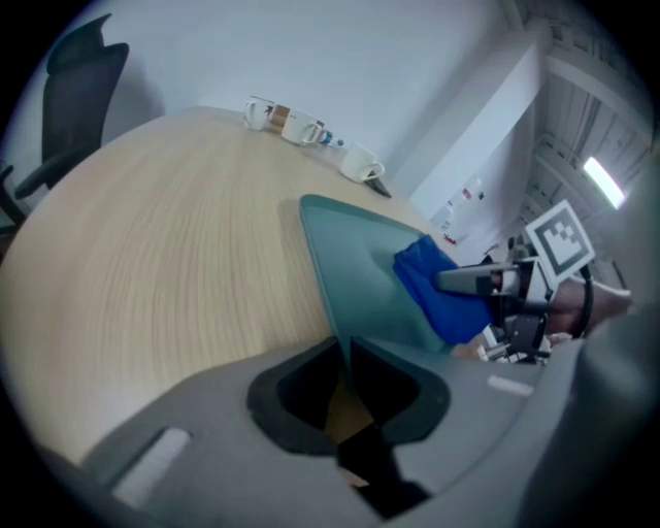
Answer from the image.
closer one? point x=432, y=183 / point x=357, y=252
point x=357, y=252

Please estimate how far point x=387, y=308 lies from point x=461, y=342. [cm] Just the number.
11.8

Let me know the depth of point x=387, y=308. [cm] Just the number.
15.7

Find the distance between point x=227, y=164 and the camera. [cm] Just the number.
18.7

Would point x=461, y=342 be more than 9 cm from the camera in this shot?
Yep

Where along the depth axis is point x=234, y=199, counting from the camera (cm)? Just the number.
15.2

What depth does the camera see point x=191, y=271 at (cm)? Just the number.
9.0

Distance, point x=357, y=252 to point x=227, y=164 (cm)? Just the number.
23.5

